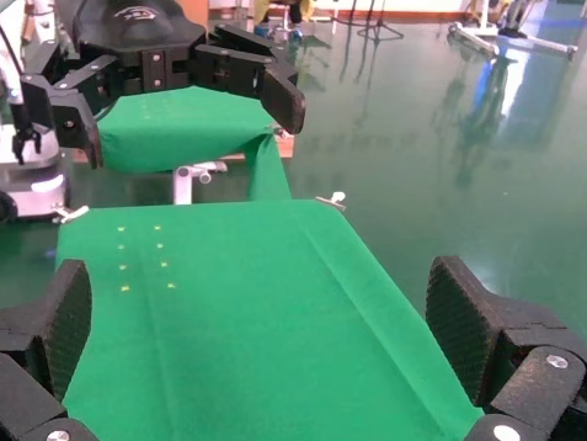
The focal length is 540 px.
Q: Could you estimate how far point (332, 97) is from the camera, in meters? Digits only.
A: 3.542
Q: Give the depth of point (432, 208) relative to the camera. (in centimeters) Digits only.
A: 240.1
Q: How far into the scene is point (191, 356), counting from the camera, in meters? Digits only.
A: 0.725
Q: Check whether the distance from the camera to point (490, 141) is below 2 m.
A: No.
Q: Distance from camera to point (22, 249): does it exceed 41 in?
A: Yes.
